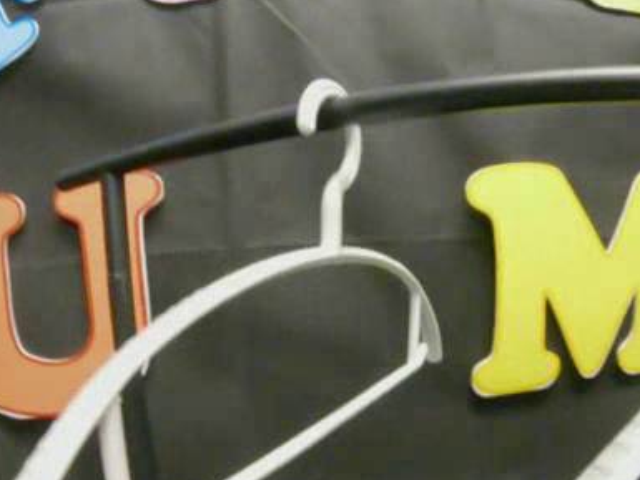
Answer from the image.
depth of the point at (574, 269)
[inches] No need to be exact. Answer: ~22 inches.
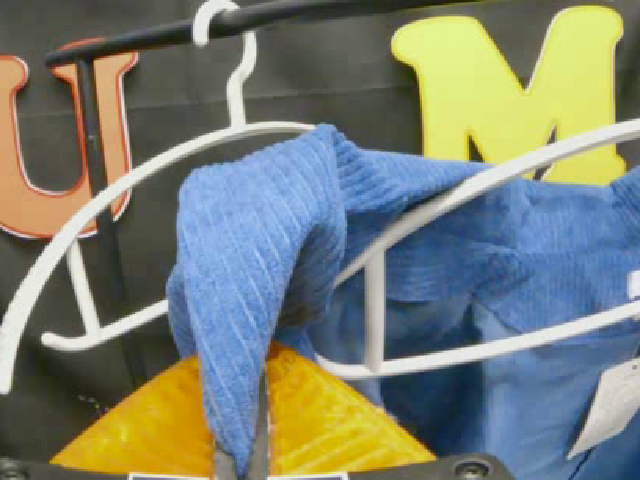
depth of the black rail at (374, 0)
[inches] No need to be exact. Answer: ~8 inches.
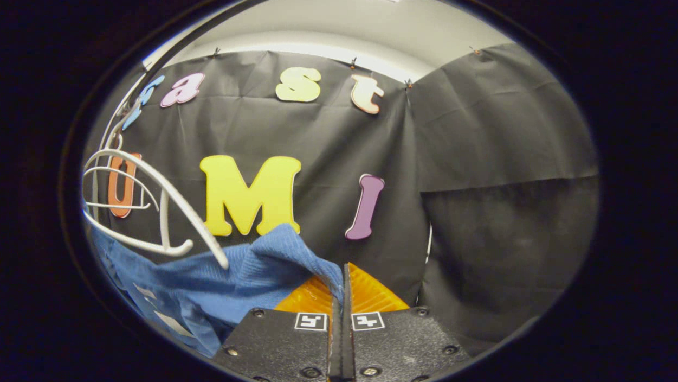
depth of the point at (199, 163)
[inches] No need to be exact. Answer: ~18 inches.
